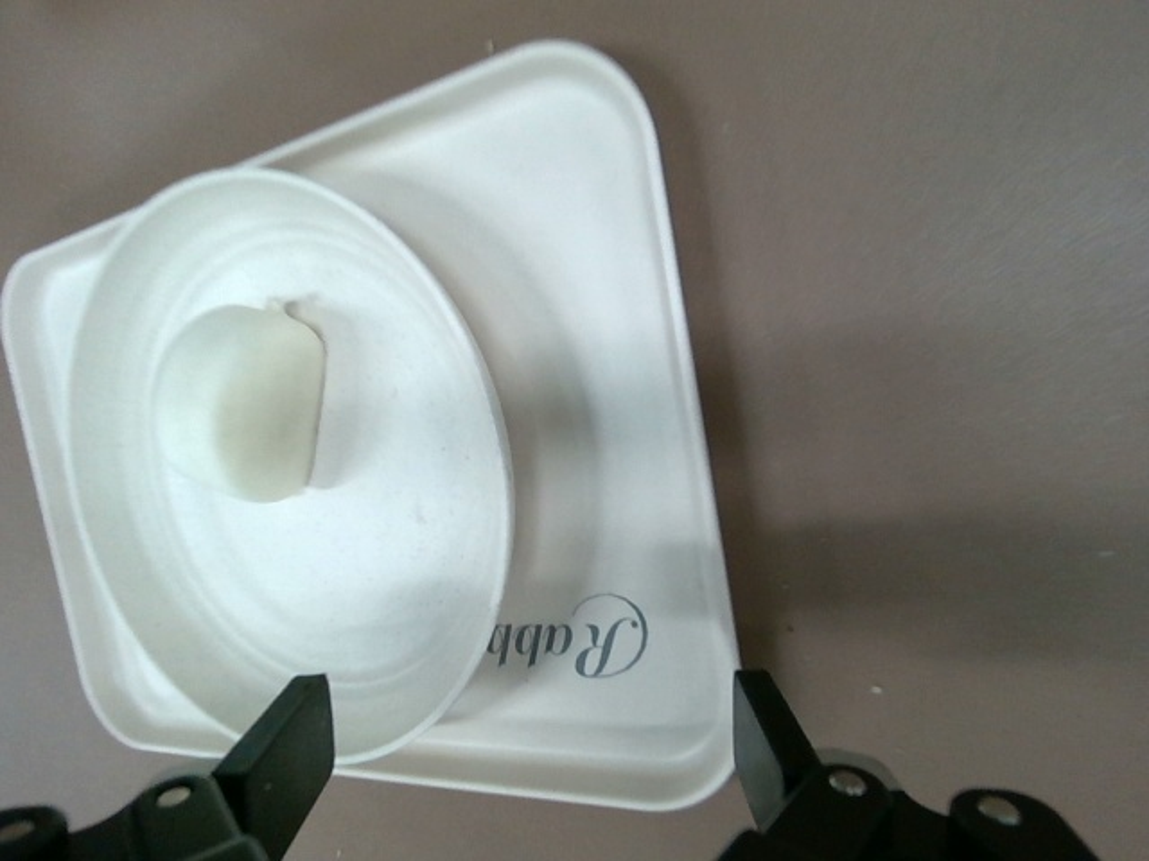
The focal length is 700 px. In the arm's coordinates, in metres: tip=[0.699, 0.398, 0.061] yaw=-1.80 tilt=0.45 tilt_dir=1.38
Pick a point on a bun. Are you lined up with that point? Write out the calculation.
Bun: pixel (252, 404)
Going straight down, the gripper lands at: (619, 606)
Offset right in the image: about -0.105 m
Offset up in the image: about 0.063 m
Image right, in the arm's axes = (cos(yaw), sin(yaw)) = (cos(-1.80), sin(-1.80)) = (-0.227, -0.974)
Image up, in the arm's axes = (-sin(yaw), cos(yaw)) = (0.974, -0.227)
Move = offset right * image right + offset up * image up = -0.105 * (-0.227, -0.974) + 0.063 * (0.974, -0.227) = (0.085, 0.088) m
Goal = tip + move = (0.699, 0.398) + (0.085, 0.088) = (0.784, 0.486) m
Distance to move = sqrt(0.085^2 + 0.088^2) = 0.122 m
Lined up (within 0.02 m)? 0.122 >= 0.02, so no
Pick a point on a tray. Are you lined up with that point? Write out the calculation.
Tray: pixel (611, 289)
Going straight down, the gripper lands at: (619, 606)
Offset right in the image: about -0.001 m
Offset up in the image: about 0.095 m
Image right, in the arm's axes = (cos(yaw), sin(yaw)) = (cos(-1.80), sin(-1.80)) = (-0.227, -0.974)
Image up, in the arm's axes = (-sin(yaw), cos(yaw)) = (0.974, -0.227)
Move = offset right * image right + offset up * image up = -0.001 * (-0.227, -0.974) + 0.095 * (0.974, -0.227) = (0.093, -0.021) m
Goal = tip + move = (0.699, 0.398) + (0.093, -0.021) = (0.792, 0.377) m
Distance to move = sqrt(0.093^2 + (-0.021)^2) = 0.095 m
Lined up (within 0.02 m)? 0.095 >= 0.02, so no
